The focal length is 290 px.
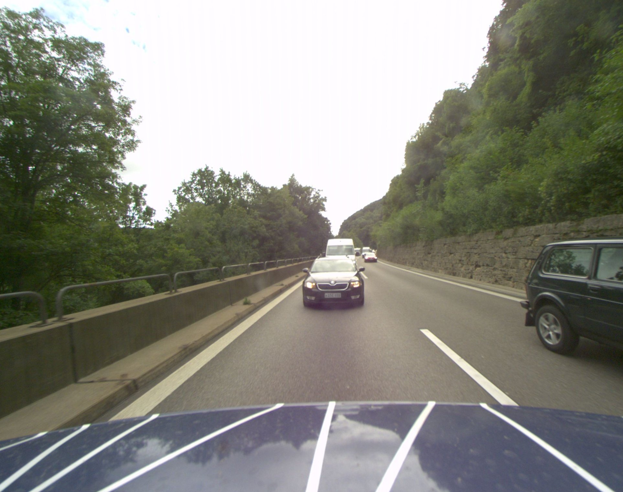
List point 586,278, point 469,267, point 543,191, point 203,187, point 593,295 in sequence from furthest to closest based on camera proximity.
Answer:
point 203,187, point 469,267, point 543,191, point 586,278, point 593,295

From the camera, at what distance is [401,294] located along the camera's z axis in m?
10.8

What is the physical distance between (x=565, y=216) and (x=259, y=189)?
1393 inches

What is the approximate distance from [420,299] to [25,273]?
42.5ft

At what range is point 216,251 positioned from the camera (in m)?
24.7

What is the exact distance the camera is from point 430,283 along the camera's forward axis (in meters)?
13.6

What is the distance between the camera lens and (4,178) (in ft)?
32.1

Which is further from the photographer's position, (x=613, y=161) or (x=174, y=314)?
(x=613, y=161)

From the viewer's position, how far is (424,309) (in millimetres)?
7941

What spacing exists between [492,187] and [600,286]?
10.8 m

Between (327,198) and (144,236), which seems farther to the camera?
(327,198)

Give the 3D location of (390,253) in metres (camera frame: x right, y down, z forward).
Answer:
(11.54, 1.14, 41.57)

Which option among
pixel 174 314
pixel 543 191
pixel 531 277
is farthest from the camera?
pixel 543 191

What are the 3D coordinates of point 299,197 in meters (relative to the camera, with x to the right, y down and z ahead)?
(-2.01, -9.14, 56.85)

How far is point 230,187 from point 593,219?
3764 centimetres

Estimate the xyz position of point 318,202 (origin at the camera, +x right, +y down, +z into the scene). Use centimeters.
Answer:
(158, -849, 5881)

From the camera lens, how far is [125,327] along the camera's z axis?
14.7 ft

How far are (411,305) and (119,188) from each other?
1030 centimetres

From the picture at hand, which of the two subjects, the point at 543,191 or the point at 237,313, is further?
the point at 543,191

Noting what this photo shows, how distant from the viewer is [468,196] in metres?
14.7

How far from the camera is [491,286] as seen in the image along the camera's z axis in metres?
5.51

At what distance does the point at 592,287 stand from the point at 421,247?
2071 centimetres

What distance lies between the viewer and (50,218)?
37.1ft
